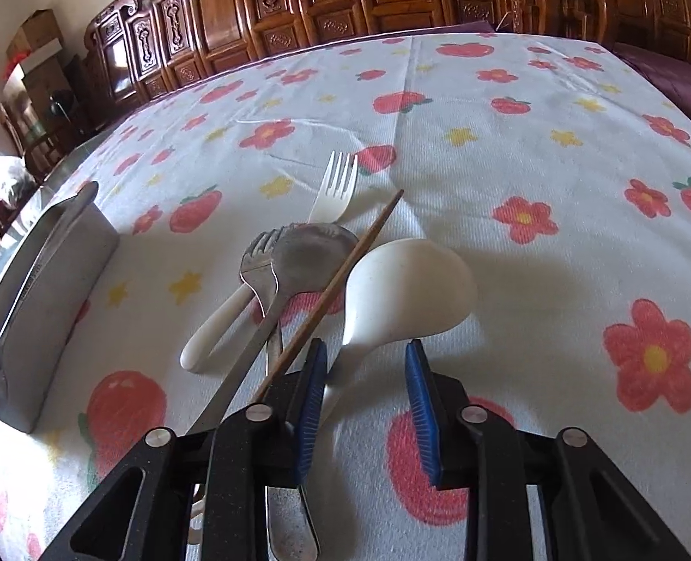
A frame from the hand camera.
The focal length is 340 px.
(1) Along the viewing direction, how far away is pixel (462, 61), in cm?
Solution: 31.5 centimetres
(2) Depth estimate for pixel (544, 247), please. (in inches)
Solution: 5.7 inches
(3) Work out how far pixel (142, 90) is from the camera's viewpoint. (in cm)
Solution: 124.7 centimetres
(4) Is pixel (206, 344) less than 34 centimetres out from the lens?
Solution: Yes
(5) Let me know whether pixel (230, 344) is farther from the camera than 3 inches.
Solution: Yes
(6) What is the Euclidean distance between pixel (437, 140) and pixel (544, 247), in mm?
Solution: 116 millimetres
